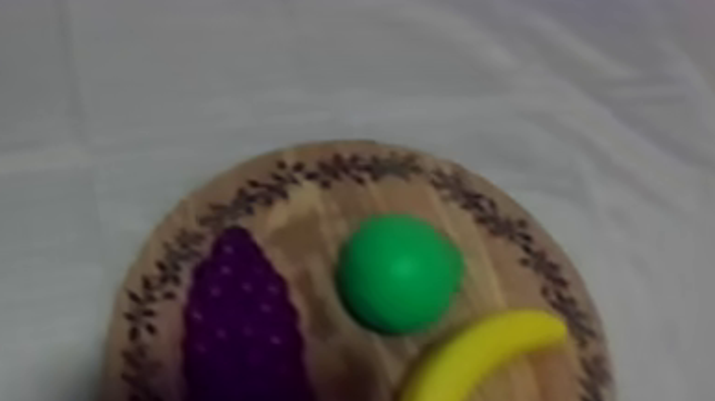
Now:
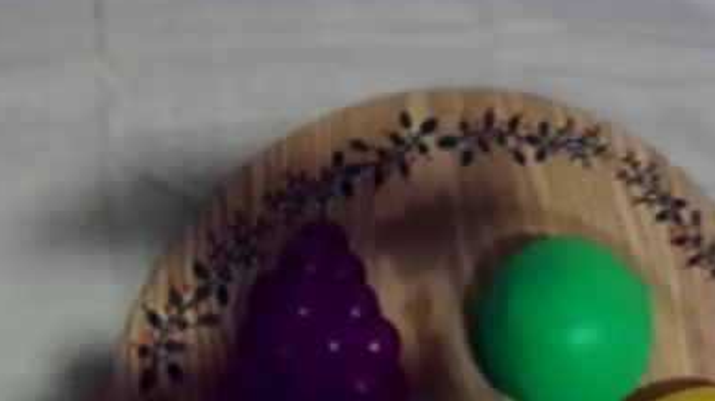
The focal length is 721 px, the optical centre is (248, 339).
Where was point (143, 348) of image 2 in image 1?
[129, 315]
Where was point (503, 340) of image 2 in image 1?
[355, 280]
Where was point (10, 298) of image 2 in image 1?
[35, 296]
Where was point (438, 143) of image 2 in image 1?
[305, 177]
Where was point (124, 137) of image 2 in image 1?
[104, 191]
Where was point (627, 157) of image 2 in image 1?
[435, 171]
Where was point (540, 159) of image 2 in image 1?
[374, 180]
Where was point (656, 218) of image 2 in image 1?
[462, 208]
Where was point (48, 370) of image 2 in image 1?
[65, 339]
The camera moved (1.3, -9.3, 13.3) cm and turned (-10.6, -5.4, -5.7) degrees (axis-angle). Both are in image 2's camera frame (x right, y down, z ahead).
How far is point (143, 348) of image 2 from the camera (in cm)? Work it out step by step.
Same point in image 1: (129, 315)
Lens distortion: small
With the camera's turn undone = (129, 315) rotated by (10.6, 5.4, 5.7) degrees = (206, 172)
Parallax in y = 172 − 348 = -176 px
Pixels from centre = 172 − 339 = -167 px
Depth = (focal length × move down − pixels from centre × move ahead) / parallax = (721 × (-9.3) − (-167) × 13.3) / (-176) = (-6705.3 − (-2221.1)) / (-176) = -4484.2 / (-176) = 25.5 cm
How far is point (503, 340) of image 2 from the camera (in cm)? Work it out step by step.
Same point in image 1: (355, 280)
Lens distortion: too large to triangulate
Estimated depth ≈ 22.8 cm
